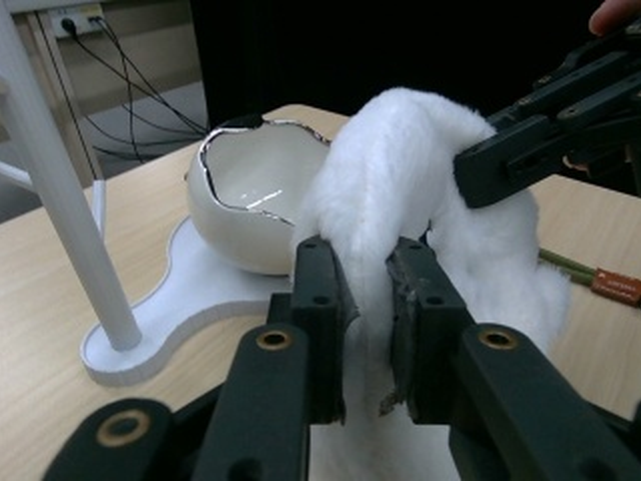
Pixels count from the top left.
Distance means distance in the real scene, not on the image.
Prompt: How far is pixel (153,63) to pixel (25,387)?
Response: 164.1 cm

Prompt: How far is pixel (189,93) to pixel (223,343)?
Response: 174.5 cm

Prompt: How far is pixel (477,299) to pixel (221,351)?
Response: 19.9 cm

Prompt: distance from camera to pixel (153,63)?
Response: 166.0 cm

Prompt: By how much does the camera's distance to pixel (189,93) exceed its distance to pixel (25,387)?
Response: 155.3 cm

